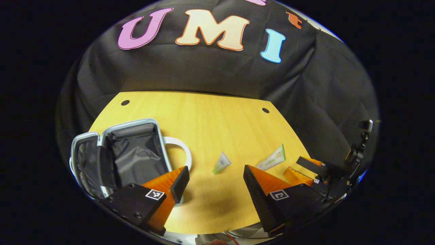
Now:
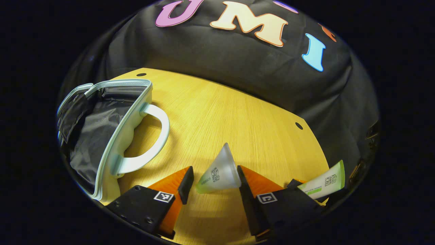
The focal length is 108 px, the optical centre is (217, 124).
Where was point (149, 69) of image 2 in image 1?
[128, 93]
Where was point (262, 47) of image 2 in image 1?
[225, 54]
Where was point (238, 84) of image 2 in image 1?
[210, 89]
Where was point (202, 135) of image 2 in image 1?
[203, 142]
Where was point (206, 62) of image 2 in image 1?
[179, 77]
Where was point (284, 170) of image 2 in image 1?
[259, 148]
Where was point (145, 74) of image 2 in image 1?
[129, 101]
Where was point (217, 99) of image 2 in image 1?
[199, 110]
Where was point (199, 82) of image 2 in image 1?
[178, 95]
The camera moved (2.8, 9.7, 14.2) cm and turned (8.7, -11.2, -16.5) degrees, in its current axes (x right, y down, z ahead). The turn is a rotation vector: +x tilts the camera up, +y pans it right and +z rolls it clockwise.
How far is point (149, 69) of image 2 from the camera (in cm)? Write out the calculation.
Match in image 1: (128, 93)
Lens distortion: too large to triangulate
Estimated depth: about 50.6 cm
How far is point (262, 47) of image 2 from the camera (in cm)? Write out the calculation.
Match in image 1: (225, 54)
Lens distortion: too large to triangulate
Estimated depth: about 32.8 cm
